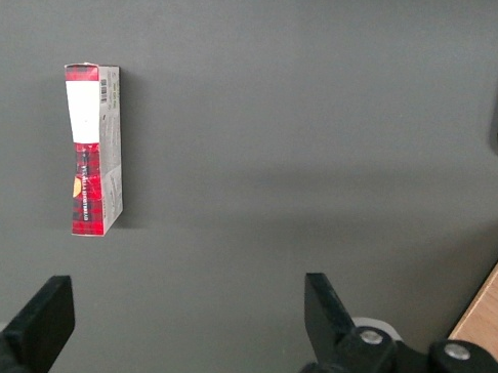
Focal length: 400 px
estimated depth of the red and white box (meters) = 0.442
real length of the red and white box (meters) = 0.202
